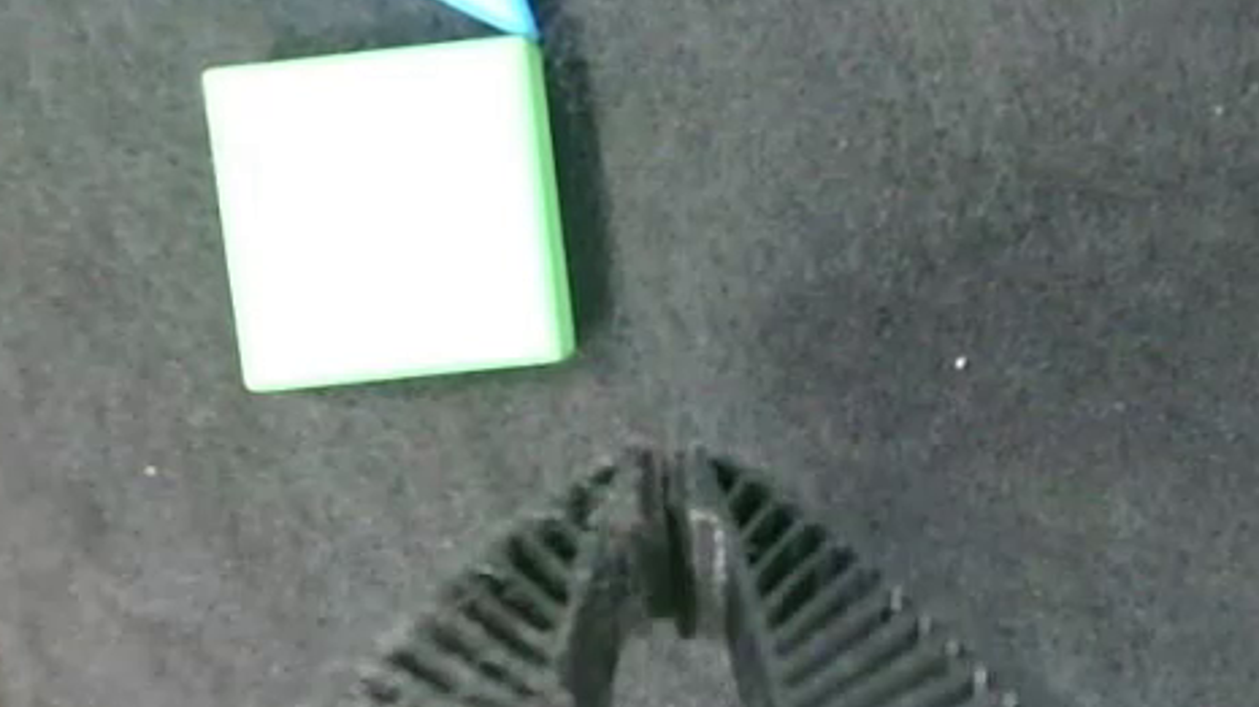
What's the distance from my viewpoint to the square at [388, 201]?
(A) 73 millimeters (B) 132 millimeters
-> B
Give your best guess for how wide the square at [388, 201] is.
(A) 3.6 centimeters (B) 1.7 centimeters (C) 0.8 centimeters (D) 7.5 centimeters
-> A
